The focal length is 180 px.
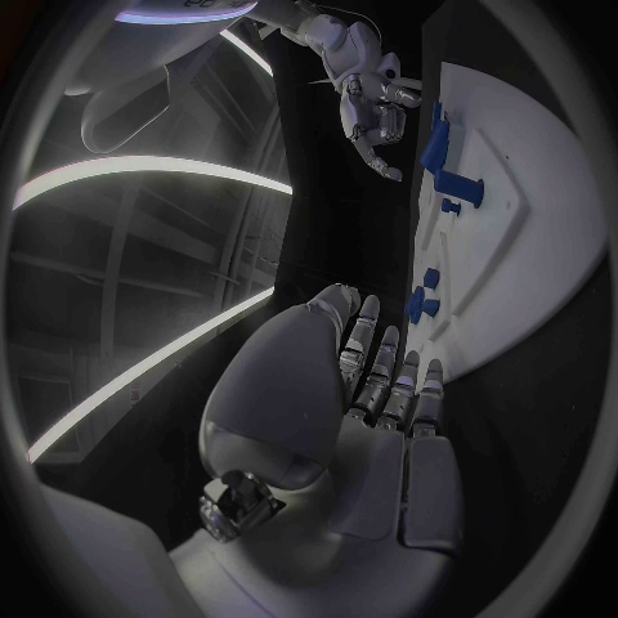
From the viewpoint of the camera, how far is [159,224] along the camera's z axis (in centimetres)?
150.6

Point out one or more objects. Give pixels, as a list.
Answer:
- block [437,135]
